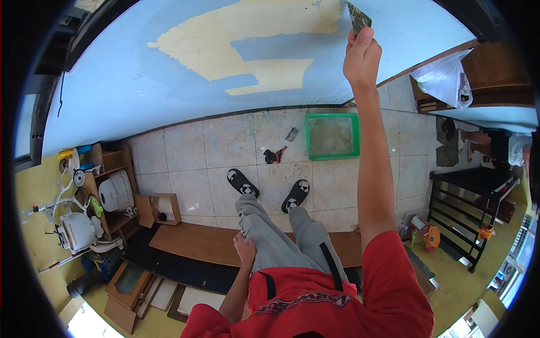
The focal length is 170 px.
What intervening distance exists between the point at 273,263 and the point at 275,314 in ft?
1.044

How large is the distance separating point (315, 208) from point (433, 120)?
5.114 ft

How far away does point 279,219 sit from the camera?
1.386 metres

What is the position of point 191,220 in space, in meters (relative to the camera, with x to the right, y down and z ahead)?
(-0.812, 0.459, 1.402)

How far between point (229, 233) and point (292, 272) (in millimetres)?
1076

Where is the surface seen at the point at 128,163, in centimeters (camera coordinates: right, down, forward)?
(-159.7, -6.9, 129.4)

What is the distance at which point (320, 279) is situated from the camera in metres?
0.436

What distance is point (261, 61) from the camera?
0.403 m

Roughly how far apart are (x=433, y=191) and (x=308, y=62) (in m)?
1.908

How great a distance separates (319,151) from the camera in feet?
4.003

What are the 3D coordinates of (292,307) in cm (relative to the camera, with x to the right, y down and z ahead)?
(2.3, 24.5, 23.8)

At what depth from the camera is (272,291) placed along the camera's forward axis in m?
0.391

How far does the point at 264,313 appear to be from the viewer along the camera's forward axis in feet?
0.736

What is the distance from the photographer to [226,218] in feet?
4.509

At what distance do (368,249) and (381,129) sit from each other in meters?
0.209

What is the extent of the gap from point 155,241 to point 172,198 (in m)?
0.444

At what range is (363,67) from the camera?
214 mm

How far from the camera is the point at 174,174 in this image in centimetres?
132.5
